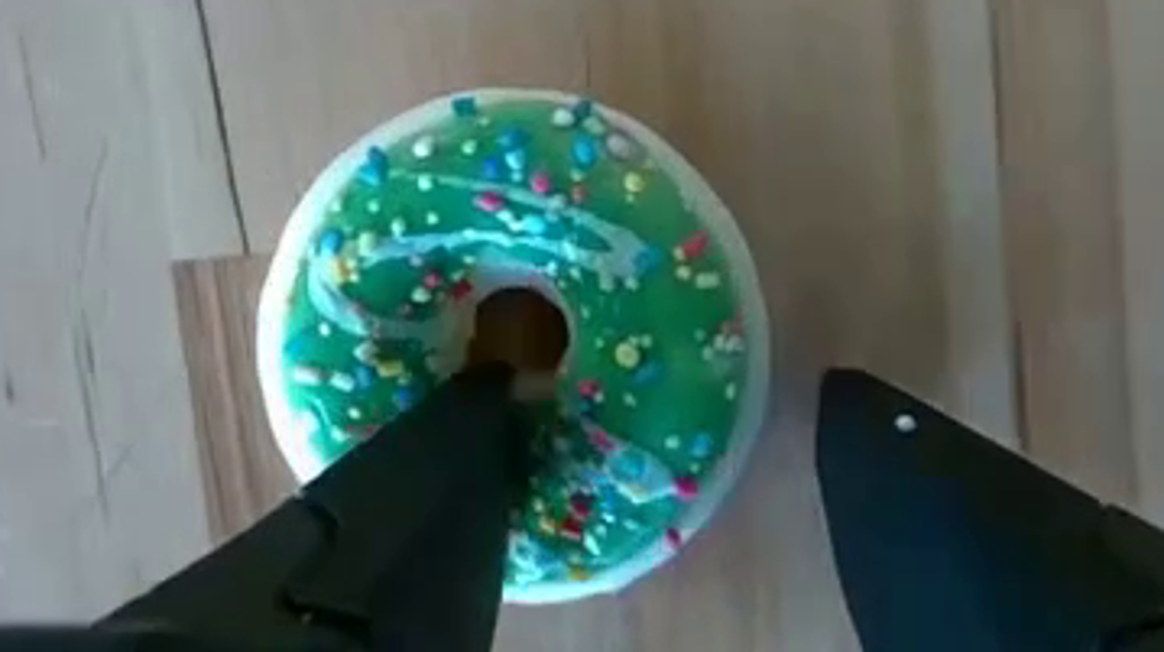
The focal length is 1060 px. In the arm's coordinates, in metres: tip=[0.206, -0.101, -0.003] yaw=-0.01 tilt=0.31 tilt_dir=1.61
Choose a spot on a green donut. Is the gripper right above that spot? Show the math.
Green donut: pixel (510, 342)
Where the gripper would land: (684, 424)
Gap right in the picture ≈ -0.017 m
Gap up in the picture ≈ 0.010 m
Picture right, in the arm's axes = (cos(yaw), sin(yaw)) = (cos(-0.01), sin(-0.01)) = (1.000, -0.010)
Picture up, in the arm's axes = (-sin(yaw), cos(yaw)) = (0.010, 1.000)
Move = gap right · picture right + gap up · picture up = -0.017 · (1.000, -0.010) + 0.010 · (0.010, 1.000) = (-0.017, 0.010) m
Goal = tip + move = (0.206, -0.101) + (-0.017, 0.010) = (0.189, -0.091) m
Distance to move = √((-0.017)² + 0.010²) = 0.01972 m
Lined up (within 0.02 m)? 0.01972 < 0.02, so yes
